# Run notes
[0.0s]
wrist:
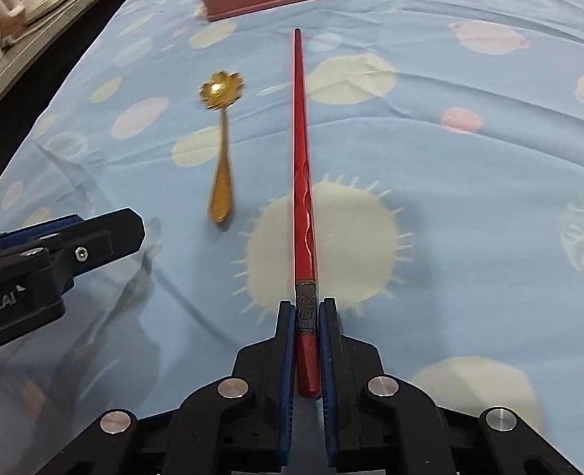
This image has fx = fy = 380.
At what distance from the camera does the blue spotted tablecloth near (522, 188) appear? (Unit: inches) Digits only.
5.1

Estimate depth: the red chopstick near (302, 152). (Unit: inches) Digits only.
6.7

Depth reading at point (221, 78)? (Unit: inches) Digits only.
9.1

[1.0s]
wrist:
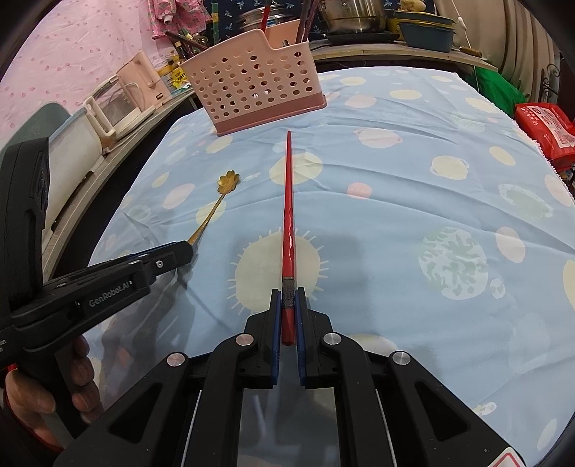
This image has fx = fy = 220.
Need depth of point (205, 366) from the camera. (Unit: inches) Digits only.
2.6

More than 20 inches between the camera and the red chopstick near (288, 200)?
No.

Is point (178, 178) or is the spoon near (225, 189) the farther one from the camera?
point (178, 178)

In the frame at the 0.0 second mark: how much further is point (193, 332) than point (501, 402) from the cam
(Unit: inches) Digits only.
1.8

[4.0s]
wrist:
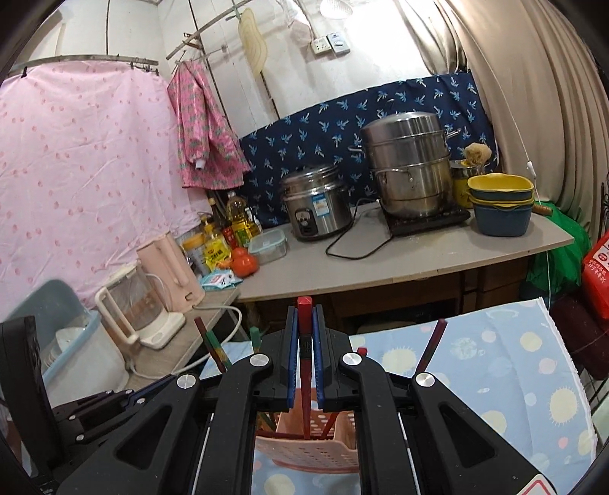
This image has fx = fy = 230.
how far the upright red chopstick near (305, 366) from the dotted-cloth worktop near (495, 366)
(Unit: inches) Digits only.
13.7

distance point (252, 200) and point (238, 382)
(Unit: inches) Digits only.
48.6

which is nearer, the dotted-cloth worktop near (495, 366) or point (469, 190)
dotted-cloth worktop near (495, 366)

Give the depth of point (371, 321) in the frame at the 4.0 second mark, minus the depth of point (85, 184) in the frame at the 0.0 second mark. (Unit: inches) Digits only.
21.3

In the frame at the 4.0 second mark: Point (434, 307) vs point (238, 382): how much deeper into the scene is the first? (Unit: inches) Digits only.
25.4

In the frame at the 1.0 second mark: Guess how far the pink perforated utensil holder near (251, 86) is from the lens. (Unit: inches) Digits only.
10.2

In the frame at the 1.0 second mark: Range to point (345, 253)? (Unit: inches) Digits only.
5.4

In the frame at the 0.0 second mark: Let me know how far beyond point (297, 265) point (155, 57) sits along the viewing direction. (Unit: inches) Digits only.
6.5

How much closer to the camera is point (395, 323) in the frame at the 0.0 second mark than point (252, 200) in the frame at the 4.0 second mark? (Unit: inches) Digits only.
43.3

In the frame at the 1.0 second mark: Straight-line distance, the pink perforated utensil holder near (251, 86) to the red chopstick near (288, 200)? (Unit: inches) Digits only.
8.4

